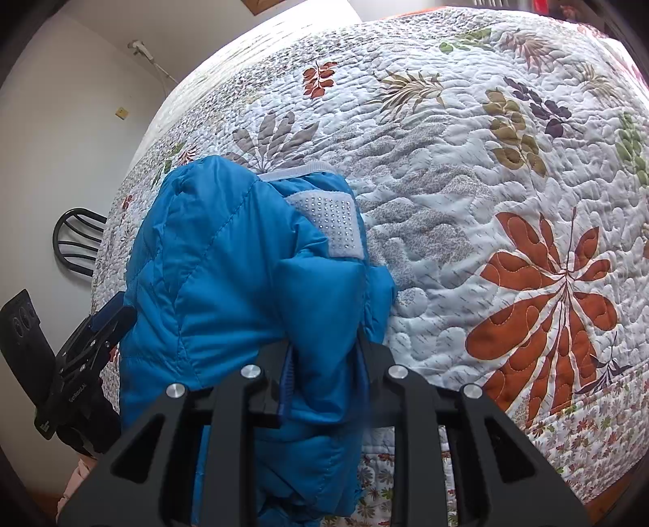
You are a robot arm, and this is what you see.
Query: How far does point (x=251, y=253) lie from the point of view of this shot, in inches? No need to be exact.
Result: Estimated at 5 inches.
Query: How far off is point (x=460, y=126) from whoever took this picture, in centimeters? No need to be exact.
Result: Roughly 15 centimeters from the viewpoint.
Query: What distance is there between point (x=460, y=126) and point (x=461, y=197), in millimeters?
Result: It comes to 70 millimeters.
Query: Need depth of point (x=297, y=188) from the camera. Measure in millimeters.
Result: Roughly 138 millimeters.
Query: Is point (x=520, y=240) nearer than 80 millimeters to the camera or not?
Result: no
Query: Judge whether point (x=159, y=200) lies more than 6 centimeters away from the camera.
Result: yes
